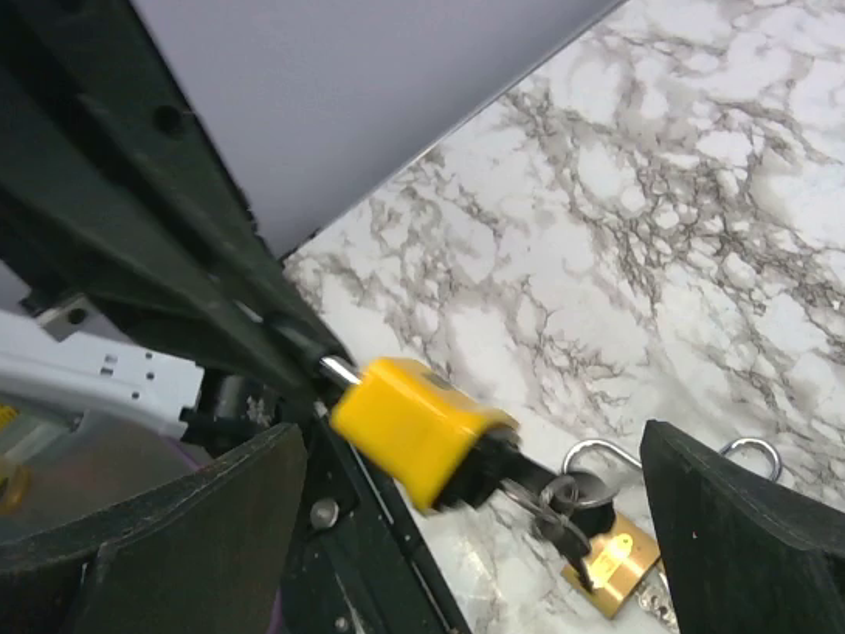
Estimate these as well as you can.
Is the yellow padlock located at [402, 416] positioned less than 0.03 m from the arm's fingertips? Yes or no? Yes.
